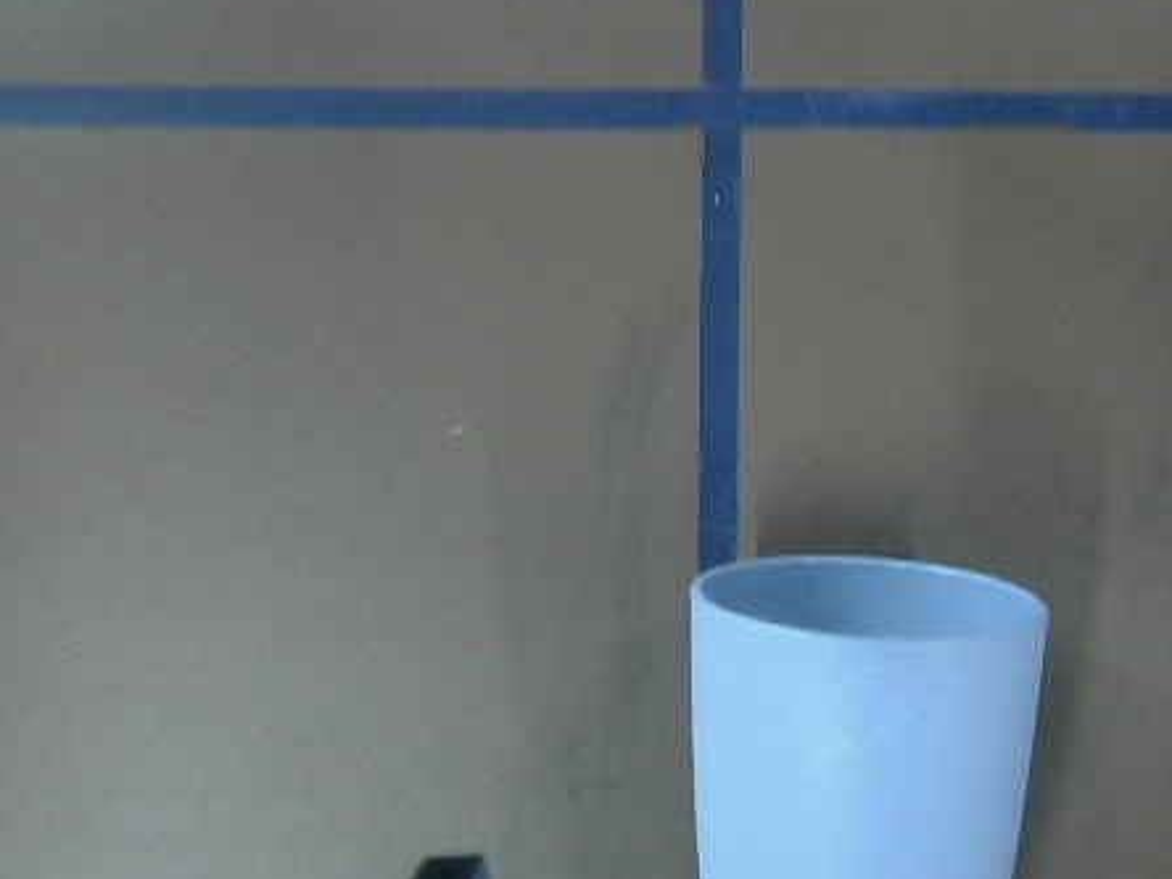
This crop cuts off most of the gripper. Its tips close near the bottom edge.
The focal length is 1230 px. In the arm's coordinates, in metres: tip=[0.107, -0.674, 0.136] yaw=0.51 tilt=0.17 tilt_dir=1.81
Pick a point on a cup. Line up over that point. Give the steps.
Cup: pixel (864, 840)
Spot straight below the gripper: (810, 755)
Offset right in the image ≈ 0.011 m
Offset up in the image ≈ -0.018 m
Image right, in the arm's axes = (cos(yaw), sin(yaw)) = (cos(0.51), sin(0.51)) = (0.873, 0.488)
Image up, in the arm's axes = (-sin(yaw), cos(yaw)) = (-0.488, 0.873)
Move = offset right × image right + offset up × image up = 0.011 × (0.873, 0.488) + (-0.018) × (-0.488, 0.873) = (0.018, -0.010) m
Goal = tip + move = (0.107, -0.674) + (0.018, -0.010) = (0.125, -0.684) m
Distance to move = √(0.018² + (-0.010)²) = 0.021 m
Lined up already (within 0.02 m)? 0.021 ≥ 0.02, so no
